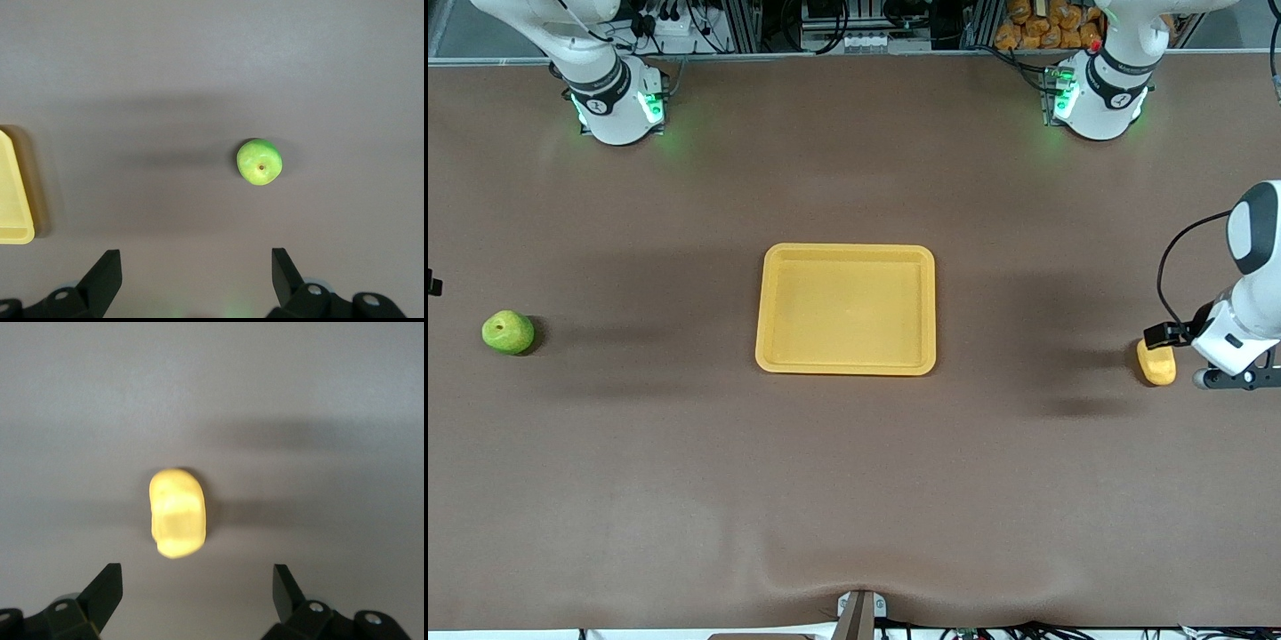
Measured from the camera, the closer of point [127, 279] and the apple at [260, 162] is the apple at [260, 162].
Measured from the camera, the farther of point [207, 51] and point [130, 216] is point [130, 216].
Measured from the camera, point [221, 31] is 17.1 inches away.
The range from the camera to the tray at [14, 199] is 21.9 inches.
The depth of point [354, 289] is 23.6 inches.
